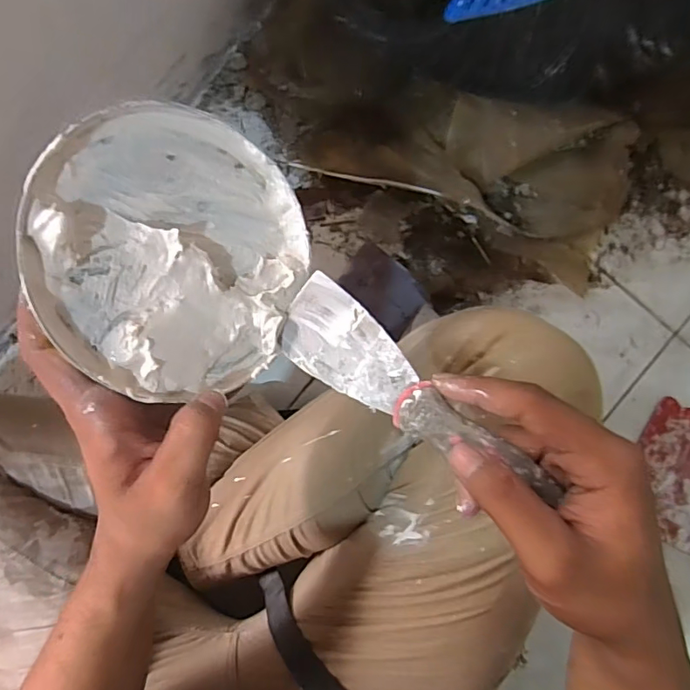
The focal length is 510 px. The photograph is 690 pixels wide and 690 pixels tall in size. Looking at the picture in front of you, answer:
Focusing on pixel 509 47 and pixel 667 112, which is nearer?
pixel 509 47

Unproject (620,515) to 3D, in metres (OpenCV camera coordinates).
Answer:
(0.122, 0.078, 0.233)

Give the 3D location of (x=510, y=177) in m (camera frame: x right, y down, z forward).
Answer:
(0.189, -0.190, 0.638)

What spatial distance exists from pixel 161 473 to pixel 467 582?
9.50 inches

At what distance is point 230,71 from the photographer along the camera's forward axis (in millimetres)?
622

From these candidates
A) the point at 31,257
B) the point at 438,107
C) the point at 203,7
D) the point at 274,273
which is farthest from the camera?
the point at 438,107

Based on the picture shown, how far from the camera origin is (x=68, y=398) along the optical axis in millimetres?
247

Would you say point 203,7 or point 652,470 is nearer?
point 203,7

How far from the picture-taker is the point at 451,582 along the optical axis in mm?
365

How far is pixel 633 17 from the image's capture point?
0.57 m

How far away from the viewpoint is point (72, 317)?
254 mm

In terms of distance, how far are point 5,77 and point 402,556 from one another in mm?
446

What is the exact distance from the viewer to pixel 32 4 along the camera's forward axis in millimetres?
347

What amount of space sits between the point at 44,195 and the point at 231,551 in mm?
346

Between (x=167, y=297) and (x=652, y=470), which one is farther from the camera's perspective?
(x=652, y=470)

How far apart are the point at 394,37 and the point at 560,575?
519mm

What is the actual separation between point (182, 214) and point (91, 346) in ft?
0.28

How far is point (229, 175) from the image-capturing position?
0.29 m

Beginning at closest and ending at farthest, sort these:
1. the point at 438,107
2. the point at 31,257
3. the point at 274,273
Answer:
the point at 31,257
the point at 274,273
the point at 438,107

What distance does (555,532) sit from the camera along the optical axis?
0.23 m

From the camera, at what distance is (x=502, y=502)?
0.781ft

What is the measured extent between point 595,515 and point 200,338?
21.5 centimetres

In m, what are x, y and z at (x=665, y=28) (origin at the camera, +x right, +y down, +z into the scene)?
(0.321, -0.316, 0.583)
